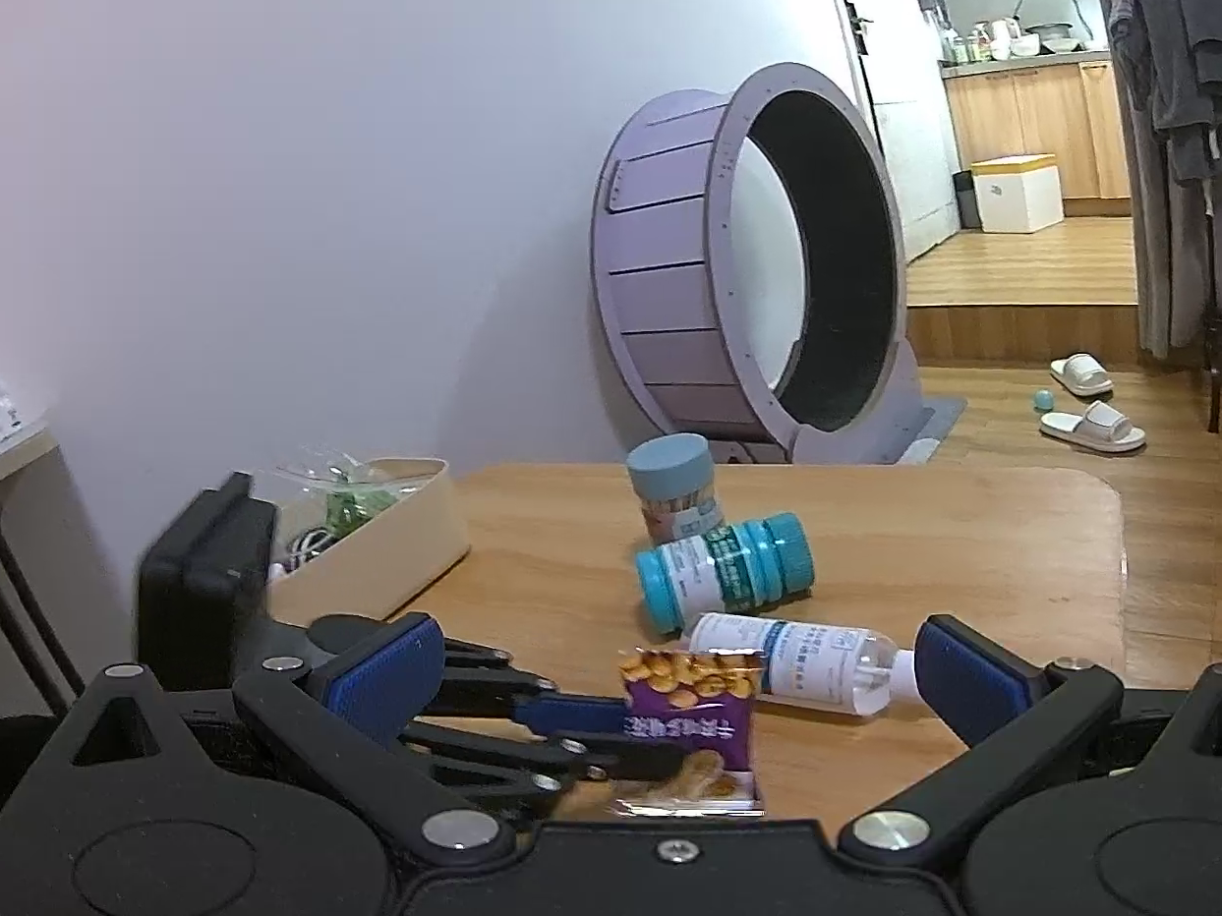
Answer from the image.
Along the camera's viewing axis, the teal-lidded jar at x=747, y=565 is 37.8 cm out.
To grasp the blue lid at x=666, y=468, the gripper must open about 4.7 cm.
In camera coordinates, the blue lid at x=666, y=468 has a depth of 41.5 cm.
The estimated depth of the lilac wooden wheel from the camera is 164.5 cm.
